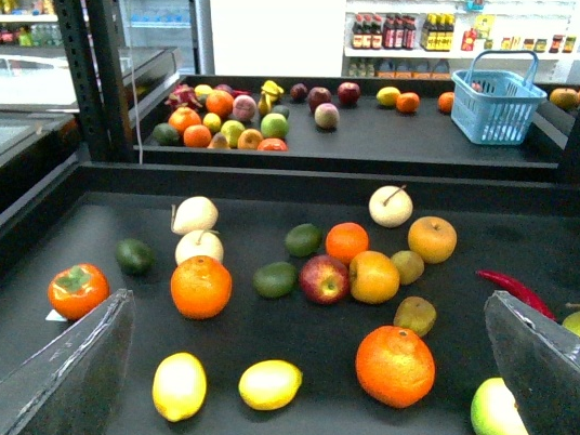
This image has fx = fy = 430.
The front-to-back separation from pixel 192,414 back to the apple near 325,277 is 16.4 cm.
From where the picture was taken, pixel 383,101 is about 163.2 cm away.
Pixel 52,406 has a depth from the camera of 6.8 cm.
